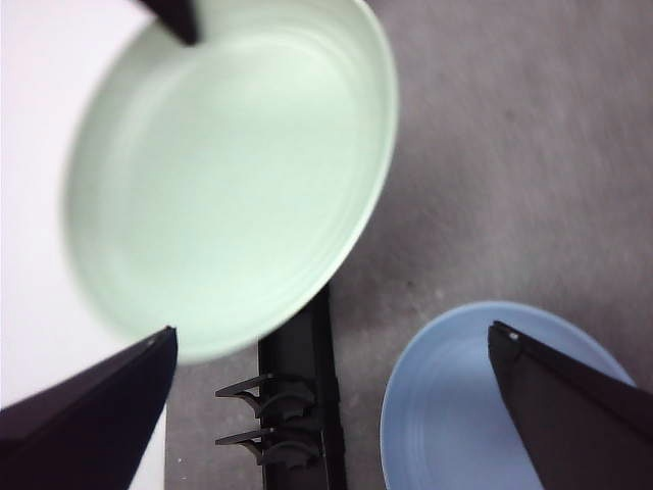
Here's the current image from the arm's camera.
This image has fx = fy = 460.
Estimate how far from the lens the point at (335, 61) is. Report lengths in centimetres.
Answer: 26.1 cm
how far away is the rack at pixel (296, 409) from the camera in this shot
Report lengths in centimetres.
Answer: 46.7 cm
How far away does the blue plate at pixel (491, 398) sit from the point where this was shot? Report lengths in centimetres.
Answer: 33.5 cm
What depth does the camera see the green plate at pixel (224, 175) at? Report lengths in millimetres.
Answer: 283 mm
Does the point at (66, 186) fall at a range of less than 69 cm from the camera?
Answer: Yes
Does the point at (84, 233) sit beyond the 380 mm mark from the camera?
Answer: No
